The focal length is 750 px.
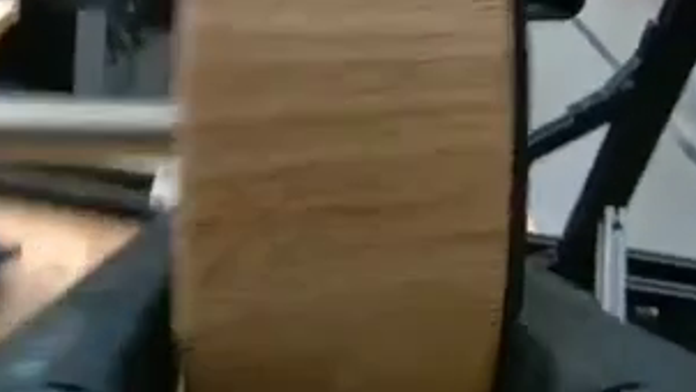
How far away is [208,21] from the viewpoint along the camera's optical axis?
69 mm

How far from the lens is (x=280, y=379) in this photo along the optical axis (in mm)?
74

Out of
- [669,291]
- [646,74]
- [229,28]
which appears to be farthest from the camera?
[669,291]

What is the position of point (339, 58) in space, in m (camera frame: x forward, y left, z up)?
(0.070, 0.001, 0.013)

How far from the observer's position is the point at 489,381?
78 mm

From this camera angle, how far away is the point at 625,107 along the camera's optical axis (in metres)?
0.755

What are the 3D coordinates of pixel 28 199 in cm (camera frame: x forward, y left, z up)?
(76.6, 34.2, -0.5)

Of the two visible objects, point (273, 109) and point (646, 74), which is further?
point (646, 74)

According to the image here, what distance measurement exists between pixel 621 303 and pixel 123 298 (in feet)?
2.529

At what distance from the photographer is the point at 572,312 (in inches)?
3.07

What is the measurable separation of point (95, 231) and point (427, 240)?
729mm

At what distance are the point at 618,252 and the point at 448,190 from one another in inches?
30.32

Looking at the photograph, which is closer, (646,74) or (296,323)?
(296,323)

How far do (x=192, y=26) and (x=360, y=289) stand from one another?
0.097ft

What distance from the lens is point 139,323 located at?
2.83 inches

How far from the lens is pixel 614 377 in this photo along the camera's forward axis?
66 mm

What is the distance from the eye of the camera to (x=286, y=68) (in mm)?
69

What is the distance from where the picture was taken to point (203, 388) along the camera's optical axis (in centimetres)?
7.4

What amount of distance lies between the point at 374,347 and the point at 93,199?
0.752 m

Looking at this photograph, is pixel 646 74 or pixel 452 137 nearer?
pixel 452 137

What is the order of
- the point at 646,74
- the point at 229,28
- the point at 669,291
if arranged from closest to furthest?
the point at 229,28, the point at 646,74, the point at 669,291

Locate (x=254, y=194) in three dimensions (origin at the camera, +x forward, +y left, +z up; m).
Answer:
(0.070, 0.009, 0.000)
